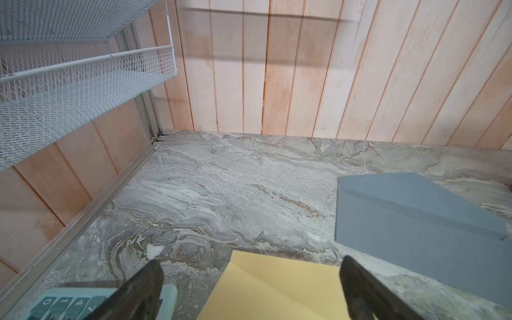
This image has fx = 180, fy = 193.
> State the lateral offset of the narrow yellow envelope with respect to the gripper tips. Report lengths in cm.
Centering the tool tip on the narrow yellow envelope calls for a sideways translation of 1.5 cm to the right.
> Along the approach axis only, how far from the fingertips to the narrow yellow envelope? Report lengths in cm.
Only counting the approach direction, the narrow yellow envelope is forward of the fingertip plane by 5.1 cm.
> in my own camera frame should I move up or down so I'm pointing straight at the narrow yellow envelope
To be aimed dead at the narrow yellow envelope, I should move in my camera view down.
